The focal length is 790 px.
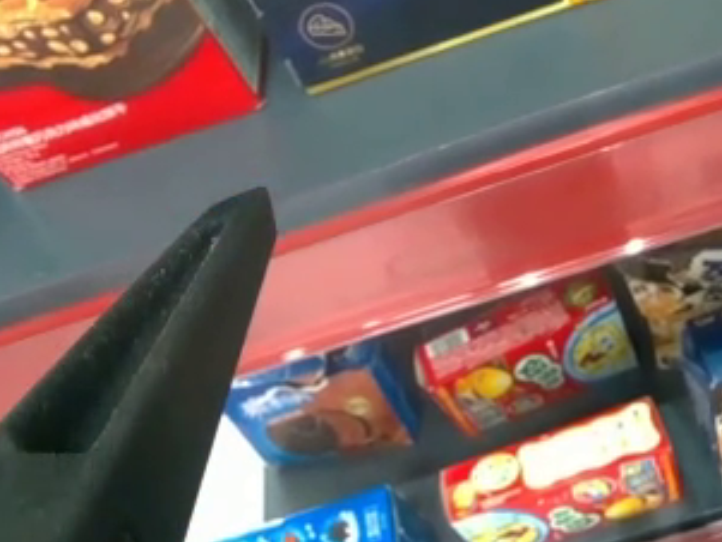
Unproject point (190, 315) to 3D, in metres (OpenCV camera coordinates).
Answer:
(-0.020, 0.005, 0.102)

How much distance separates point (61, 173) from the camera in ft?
0.95

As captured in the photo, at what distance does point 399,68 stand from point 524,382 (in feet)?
1.22

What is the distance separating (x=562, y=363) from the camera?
56.8 centimetres

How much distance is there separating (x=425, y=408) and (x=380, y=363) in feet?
0.24

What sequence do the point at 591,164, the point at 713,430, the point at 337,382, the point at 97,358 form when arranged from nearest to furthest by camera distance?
the point at 97,358
the point at 591,164
the point at 713,430
the point at 337,382

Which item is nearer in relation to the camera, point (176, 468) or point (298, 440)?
point (176, 468)

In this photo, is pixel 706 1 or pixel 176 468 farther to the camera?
pixel 706 1

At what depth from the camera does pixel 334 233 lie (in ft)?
0.76

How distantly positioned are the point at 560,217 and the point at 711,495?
37.8cm

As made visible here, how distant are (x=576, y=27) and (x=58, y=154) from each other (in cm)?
17.5

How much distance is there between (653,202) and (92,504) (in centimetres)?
17.8

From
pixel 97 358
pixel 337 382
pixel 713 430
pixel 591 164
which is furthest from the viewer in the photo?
pixel 337 382

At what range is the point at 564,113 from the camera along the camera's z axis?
213mm

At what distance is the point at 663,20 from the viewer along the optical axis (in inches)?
8.52

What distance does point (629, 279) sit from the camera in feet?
1.63

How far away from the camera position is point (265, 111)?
0.873 feet

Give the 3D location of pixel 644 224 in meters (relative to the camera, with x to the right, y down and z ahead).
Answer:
(0.082, -0.014, 0.219)

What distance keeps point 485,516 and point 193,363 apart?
436 mm

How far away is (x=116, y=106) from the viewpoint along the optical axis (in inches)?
10.44

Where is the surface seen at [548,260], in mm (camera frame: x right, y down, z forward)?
(56, -3, 228)

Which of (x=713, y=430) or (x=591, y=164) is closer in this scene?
(x=591, y=164)

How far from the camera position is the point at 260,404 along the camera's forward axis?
60.8 centimetres
